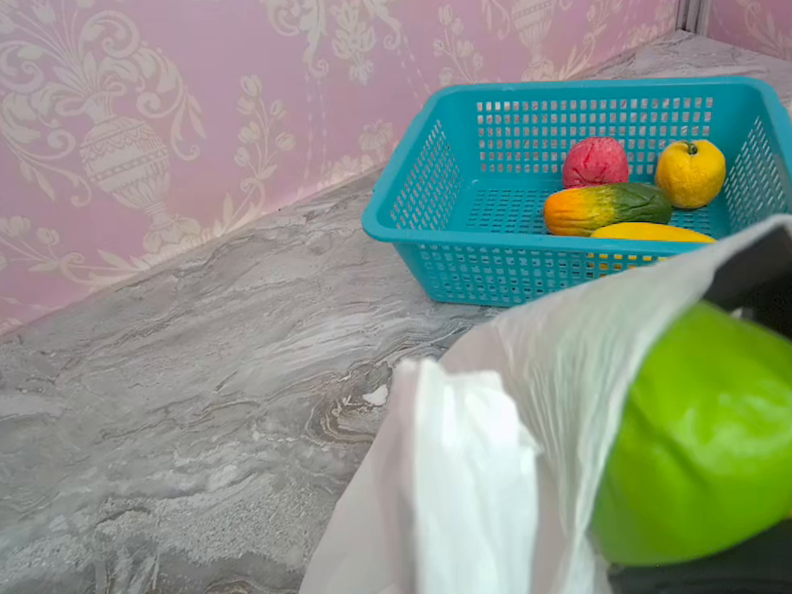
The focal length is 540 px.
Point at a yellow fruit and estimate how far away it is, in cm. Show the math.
Pixel: (692, 163)
Edge pixels: (656, 174), (725, 174)
Size in the image = 725 - 656 = 69 px
True size ~ 6.5 cm
Distance = focal length * true size / size in the image = 540 * 6.5 / 69 = 50.9 cm
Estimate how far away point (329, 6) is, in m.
0.627
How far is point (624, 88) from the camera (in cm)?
57.0
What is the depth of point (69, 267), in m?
0.608
